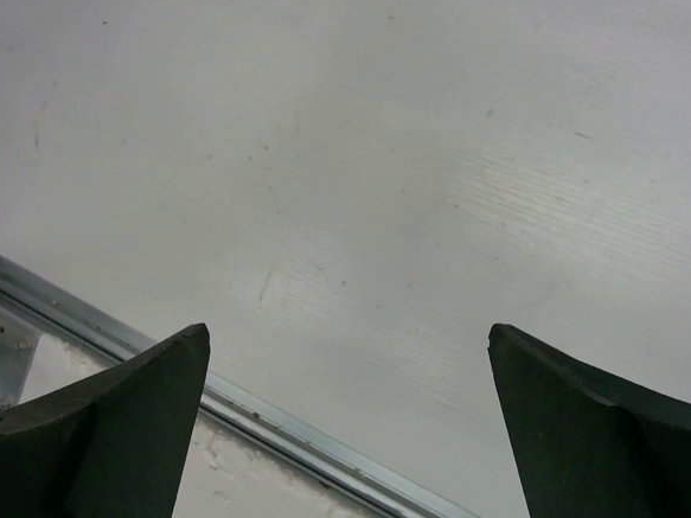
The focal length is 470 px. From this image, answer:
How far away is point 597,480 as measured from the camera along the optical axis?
8.2 centimetres

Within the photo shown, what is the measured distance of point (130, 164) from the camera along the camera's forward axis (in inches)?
15.82

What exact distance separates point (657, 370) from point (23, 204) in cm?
53.6

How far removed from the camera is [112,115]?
0.407 meters

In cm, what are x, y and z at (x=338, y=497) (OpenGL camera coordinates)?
(-0.5, -18.2, -35.1)

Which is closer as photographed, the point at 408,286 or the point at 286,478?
the point at 408,286

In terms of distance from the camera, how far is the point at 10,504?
0.210 feet

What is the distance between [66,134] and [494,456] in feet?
1.464

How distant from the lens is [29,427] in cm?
7.2

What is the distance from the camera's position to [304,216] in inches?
14.17

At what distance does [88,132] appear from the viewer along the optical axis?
1.358 feet

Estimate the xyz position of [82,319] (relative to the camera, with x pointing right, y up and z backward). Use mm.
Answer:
(-237, -55, -420)

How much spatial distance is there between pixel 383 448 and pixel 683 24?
34.9 centimetres

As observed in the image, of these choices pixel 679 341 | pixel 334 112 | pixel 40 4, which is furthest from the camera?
pixel 40 4

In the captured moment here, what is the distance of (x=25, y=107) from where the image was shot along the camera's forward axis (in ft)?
1.420

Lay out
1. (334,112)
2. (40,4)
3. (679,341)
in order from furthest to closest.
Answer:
(40,4)
(334,112)
(679,341)

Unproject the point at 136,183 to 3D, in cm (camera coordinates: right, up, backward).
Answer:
(-17.8, 6.5, -40.1)

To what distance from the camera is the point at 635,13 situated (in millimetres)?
297

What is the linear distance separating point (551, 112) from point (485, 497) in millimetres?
272

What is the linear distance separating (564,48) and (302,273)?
241 millimetres

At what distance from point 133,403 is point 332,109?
29.4cm

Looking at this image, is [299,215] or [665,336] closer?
[665,336]

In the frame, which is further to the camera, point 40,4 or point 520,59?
point 40,4
